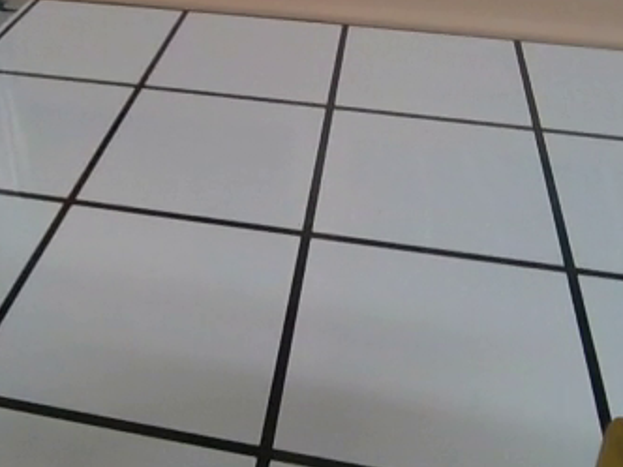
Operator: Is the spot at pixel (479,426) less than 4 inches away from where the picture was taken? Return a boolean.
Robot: false
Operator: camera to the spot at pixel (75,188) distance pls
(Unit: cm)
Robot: Roughly 31.1 centimetres.
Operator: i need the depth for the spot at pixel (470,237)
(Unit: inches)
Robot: I'd say 12.0 inches.
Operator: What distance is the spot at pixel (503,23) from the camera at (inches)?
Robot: 18.9 inches.
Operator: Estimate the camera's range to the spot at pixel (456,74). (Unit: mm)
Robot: 409 millimetres.
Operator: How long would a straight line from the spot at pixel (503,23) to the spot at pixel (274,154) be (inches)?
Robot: Straight line: 8.7 inches.
